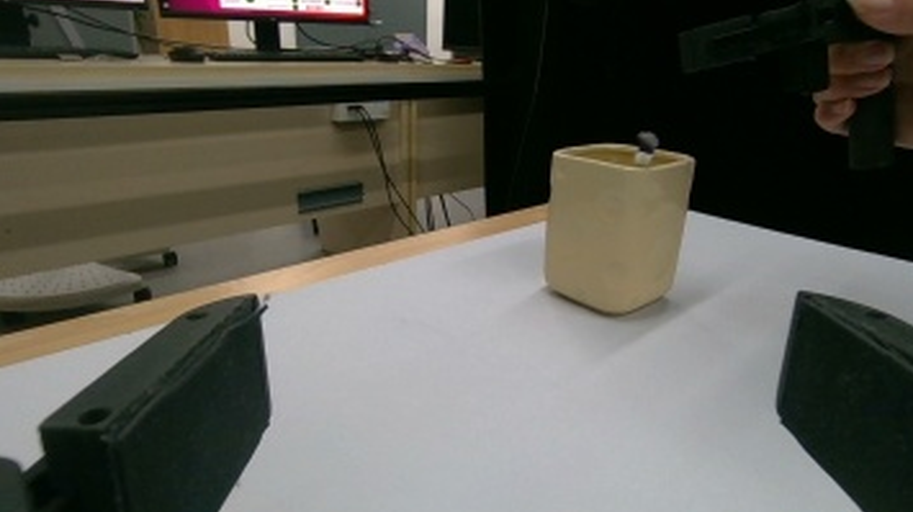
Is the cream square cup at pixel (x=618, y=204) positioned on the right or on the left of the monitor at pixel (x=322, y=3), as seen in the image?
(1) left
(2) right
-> 2
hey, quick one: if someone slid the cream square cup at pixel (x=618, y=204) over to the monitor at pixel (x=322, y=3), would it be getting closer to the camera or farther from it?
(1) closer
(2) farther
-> 2
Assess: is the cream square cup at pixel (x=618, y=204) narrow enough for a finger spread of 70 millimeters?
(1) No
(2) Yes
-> 1
